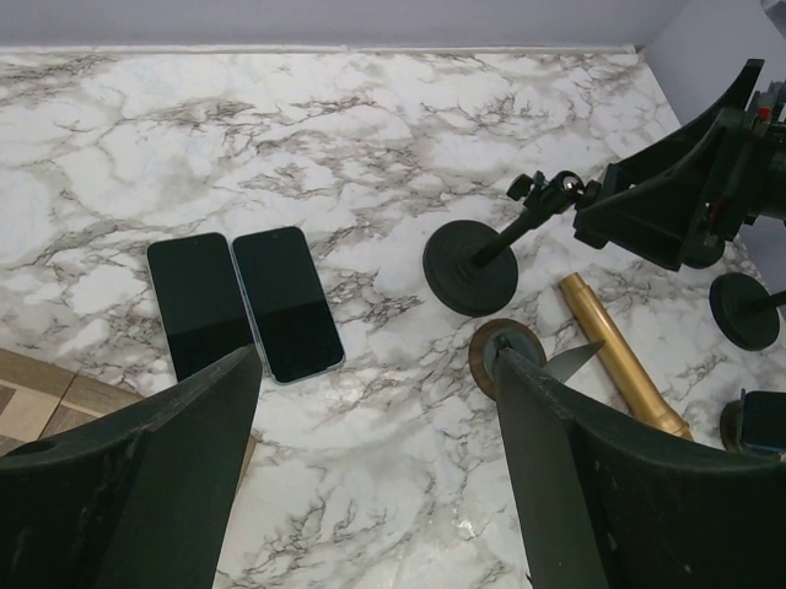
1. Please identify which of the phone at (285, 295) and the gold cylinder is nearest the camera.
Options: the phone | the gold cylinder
the phone
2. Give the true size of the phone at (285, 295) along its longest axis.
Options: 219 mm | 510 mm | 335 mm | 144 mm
144 mm
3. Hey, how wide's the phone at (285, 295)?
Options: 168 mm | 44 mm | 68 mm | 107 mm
68 mm
